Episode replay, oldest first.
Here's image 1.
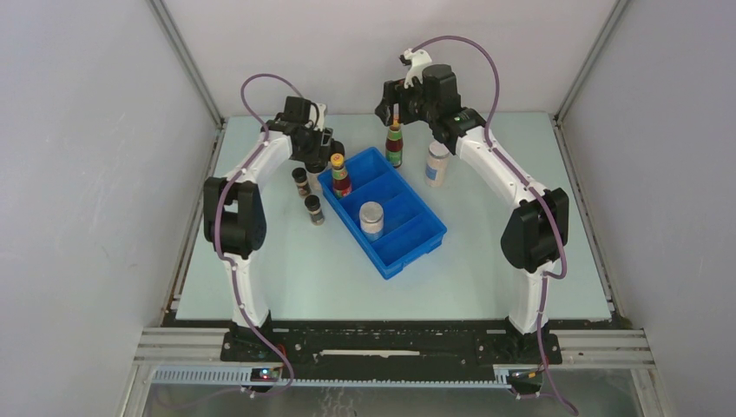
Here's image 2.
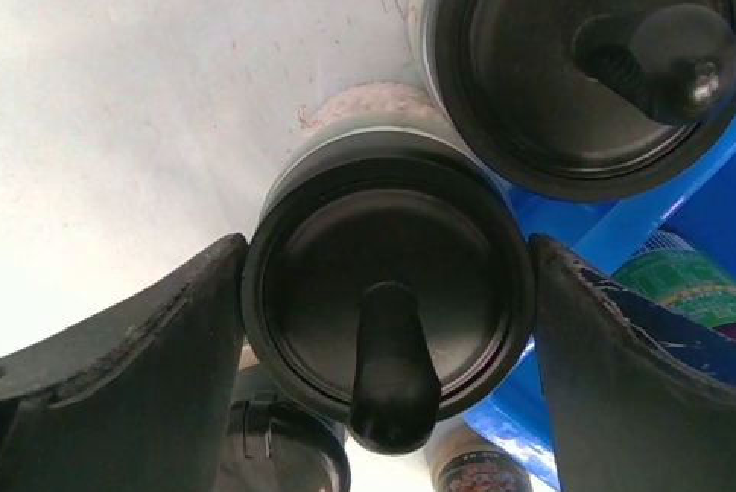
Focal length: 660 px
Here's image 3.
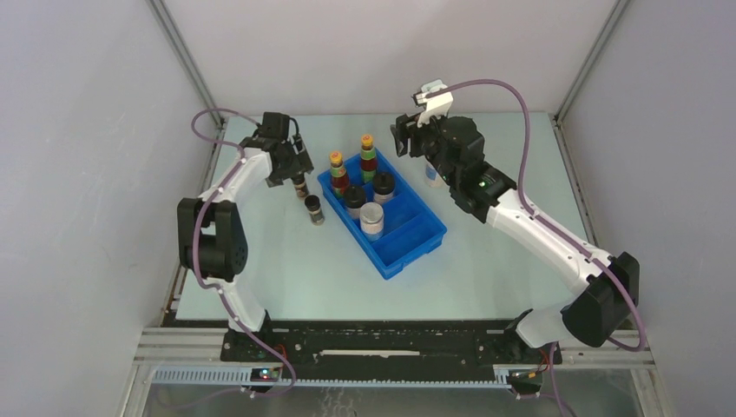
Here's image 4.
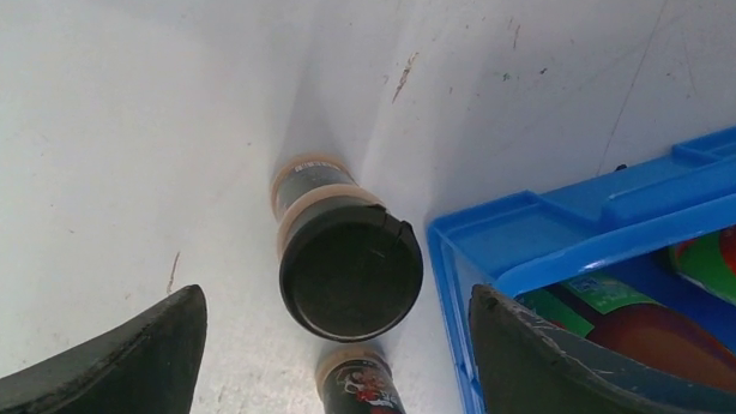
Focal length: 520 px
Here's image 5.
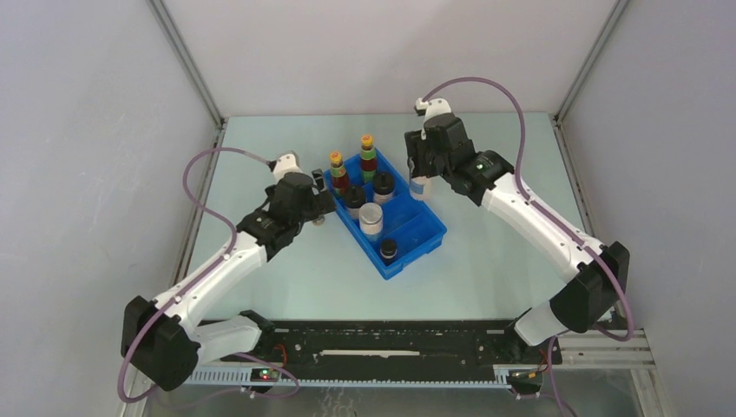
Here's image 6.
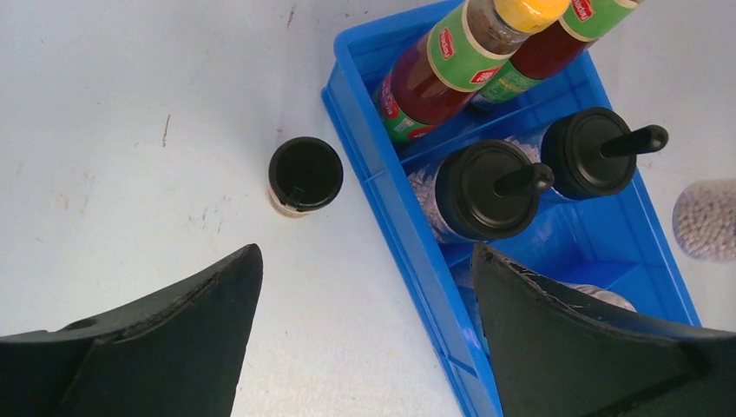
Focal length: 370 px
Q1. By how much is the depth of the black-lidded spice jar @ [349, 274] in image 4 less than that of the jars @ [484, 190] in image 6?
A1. 7.8 centimetres.

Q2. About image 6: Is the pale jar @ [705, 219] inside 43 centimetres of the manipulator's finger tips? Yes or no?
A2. Yes.

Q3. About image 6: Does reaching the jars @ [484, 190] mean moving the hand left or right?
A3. Right.

